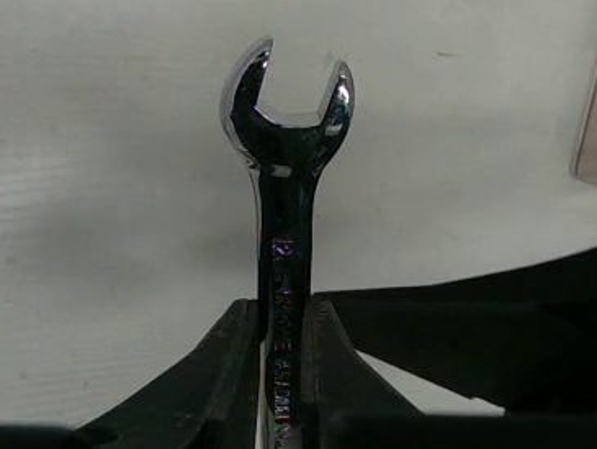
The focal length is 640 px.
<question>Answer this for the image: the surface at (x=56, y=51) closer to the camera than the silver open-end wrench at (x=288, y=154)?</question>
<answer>Nope.</answer>
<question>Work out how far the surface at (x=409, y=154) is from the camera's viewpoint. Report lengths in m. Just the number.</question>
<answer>0.299</answer>
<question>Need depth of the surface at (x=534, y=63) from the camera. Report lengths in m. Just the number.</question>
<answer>0.322</answer>
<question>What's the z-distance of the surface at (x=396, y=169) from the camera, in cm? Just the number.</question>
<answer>29.8</answer>
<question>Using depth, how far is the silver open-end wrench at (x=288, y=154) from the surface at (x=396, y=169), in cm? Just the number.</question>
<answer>17.9</answer>
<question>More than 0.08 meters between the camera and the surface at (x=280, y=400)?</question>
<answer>Yep.</answer>
